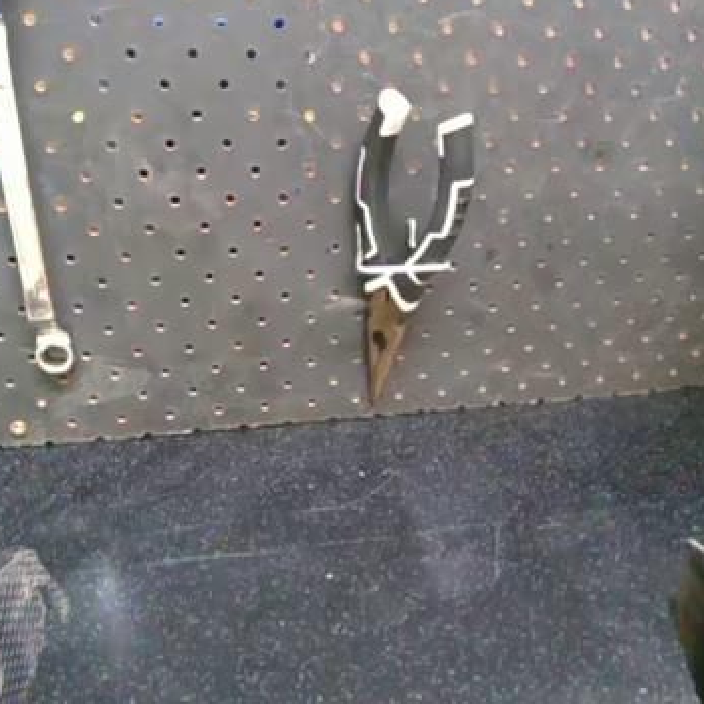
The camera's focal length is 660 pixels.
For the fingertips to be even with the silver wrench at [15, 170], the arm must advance 0.207 m.
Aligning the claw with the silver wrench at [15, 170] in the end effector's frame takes 0.157 m to the left and 0.015 m up.
